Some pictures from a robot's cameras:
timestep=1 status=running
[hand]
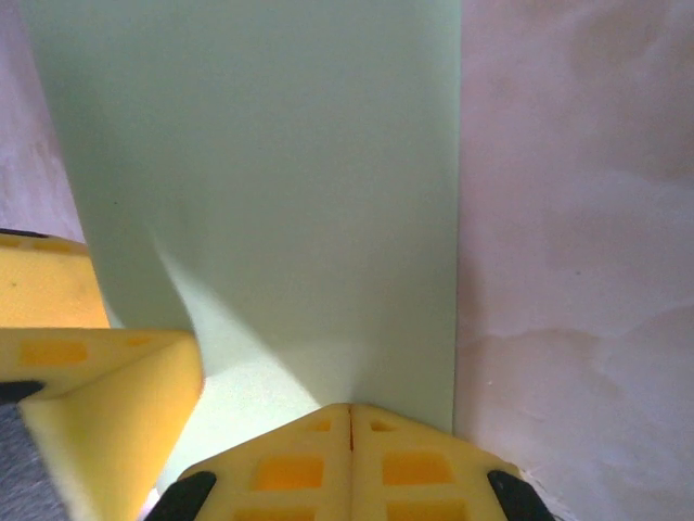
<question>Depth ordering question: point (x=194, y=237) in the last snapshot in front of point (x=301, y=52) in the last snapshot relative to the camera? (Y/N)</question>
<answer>N</answer>
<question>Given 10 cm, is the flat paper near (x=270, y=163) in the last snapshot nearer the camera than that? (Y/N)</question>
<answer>Y</answer>
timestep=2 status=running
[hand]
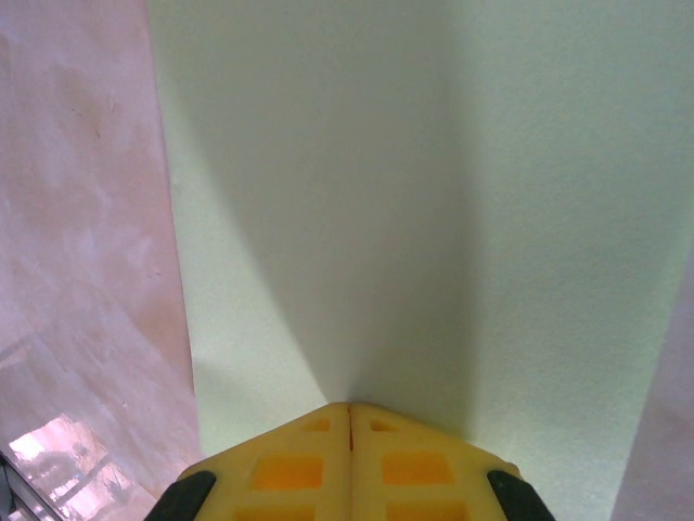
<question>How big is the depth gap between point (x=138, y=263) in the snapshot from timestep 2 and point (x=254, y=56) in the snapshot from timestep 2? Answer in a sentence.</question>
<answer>Point (x=138, y=263) in the snapshot from timestep 2 is more remote from the camera than point (x=254, y=56) in the snapshot from timestep 2 by 4.3 cm.</answer>
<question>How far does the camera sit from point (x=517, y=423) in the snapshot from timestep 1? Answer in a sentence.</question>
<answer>Point (x=517, y=423) in the snapshot from timestep 1 is at a depth of 6.8 cm.</answer>
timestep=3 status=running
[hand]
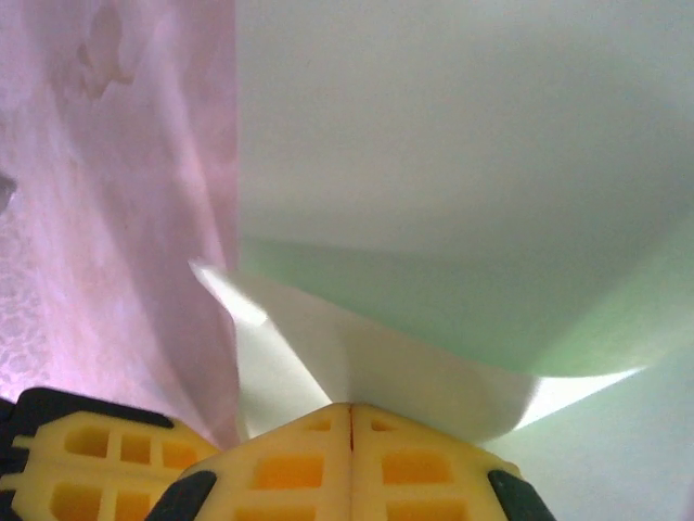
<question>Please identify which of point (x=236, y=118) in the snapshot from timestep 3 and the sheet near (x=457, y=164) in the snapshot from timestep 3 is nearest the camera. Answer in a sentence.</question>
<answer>Between point (x=236, y=118) in the snapshot from timestep 3 and the sheet near (x=457, y=164) in the snapshot from timestep 3, the one more in the foreground is the sheet near (x=457, y=164) in the snapshot from timestep 3.</answer>
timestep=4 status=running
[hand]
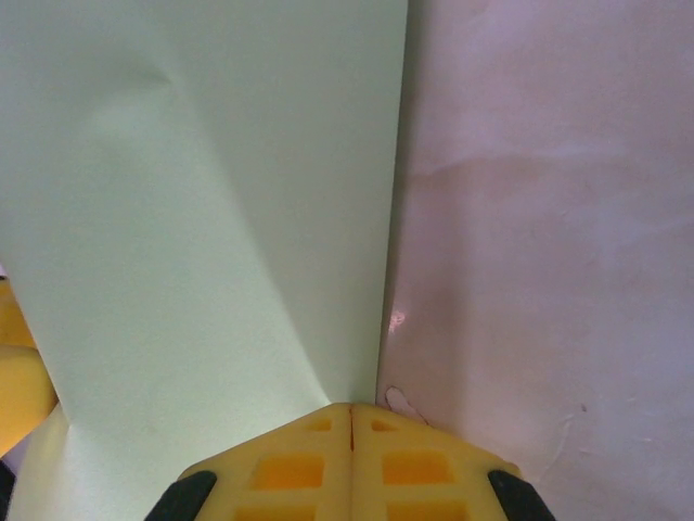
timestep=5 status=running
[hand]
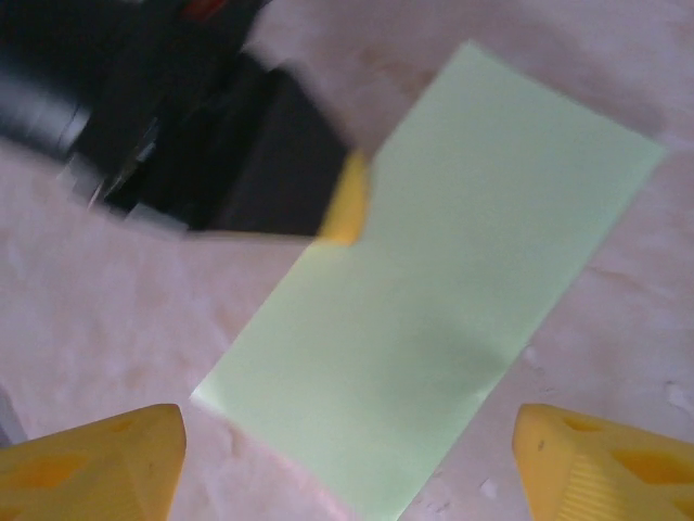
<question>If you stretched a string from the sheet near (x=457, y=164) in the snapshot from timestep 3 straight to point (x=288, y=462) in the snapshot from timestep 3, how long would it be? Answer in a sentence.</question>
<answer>The actual distance between the sheet near (x=457, y=164) in the snapshot from timestep 3 and point (x=288, y=462) in the snapshot from timestep 3 is close to 5.7 cm.</answer>
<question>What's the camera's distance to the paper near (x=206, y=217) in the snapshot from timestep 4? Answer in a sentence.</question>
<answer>In camera coordinates, the paper near (x=206, y=217) in the snapshot from timestep 4 has a depth of 9.6 cm.</answer>
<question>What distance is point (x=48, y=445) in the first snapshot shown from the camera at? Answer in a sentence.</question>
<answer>From where the picture was taken, point (x=48, y=445) in the first snapshot shown is about 6.0 cm away.</answer>
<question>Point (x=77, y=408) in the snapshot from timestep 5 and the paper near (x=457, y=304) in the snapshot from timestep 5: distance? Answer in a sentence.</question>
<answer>The distance separating point (x=77, y=408) in the snapshot from timestep 5 and the paper near (x=457, y=304) in the snapshot from timestep 5 is roughly 20.4 cm.</answer>
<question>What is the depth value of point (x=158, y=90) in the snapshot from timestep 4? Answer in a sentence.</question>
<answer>The range from the camera to point (x=158, y=90) in the snapshot from timestep 4 is 9.2 cm.</answer>
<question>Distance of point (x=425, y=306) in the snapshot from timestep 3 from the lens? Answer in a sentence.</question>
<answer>Relative to the camera, point (x=425, y=306) in the snapshot from timestep 3 sits at a depth of 7.8 cm.</answer>
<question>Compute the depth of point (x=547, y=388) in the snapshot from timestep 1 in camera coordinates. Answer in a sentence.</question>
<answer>The camera sees point (x=547, y=388) in the snapshot from timestep 1 at a depth of 6.4 cm.</answer>
